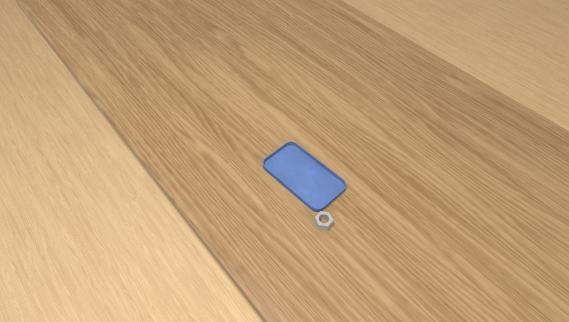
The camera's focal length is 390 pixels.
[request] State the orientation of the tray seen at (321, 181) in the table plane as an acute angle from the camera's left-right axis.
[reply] 46°
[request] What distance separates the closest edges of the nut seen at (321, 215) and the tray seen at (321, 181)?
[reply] 0.3 inches
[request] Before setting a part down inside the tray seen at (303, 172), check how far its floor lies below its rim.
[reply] 0.4 inches
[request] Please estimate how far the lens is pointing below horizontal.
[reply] 52°
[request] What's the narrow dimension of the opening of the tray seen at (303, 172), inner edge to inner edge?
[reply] 3.8 inches
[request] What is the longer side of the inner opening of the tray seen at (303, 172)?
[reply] 6.9 inches
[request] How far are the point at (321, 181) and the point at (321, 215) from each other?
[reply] 3.7 inches
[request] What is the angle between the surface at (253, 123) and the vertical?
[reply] 90°
